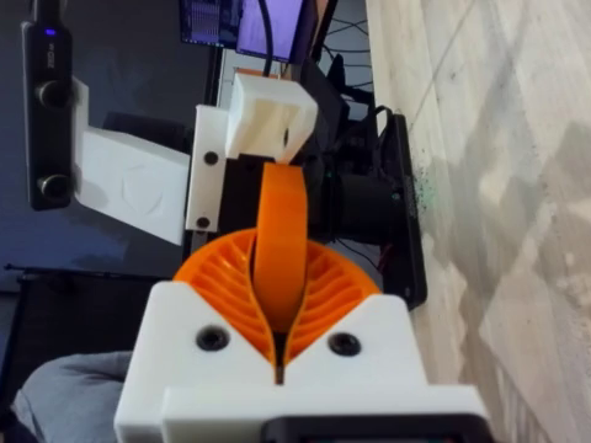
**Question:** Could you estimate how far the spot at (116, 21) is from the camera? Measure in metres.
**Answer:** 2.41

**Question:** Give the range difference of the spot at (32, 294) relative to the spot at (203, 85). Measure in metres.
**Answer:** -0.83

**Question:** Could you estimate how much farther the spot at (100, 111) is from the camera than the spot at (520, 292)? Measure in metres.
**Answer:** 1.96

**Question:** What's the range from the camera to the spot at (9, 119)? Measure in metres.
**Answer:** 2.02

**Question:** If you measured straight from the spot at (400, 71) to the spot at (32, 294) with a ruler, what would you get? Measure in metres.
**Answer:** 1.55

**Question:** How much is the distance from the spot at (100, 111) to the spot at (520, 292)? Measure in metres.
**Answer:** 2.35

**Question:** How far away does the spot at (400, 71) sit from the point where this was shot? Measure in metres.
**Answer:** 0.51

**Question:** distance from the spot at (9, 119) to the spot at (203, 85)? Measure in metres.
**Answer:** 0.96

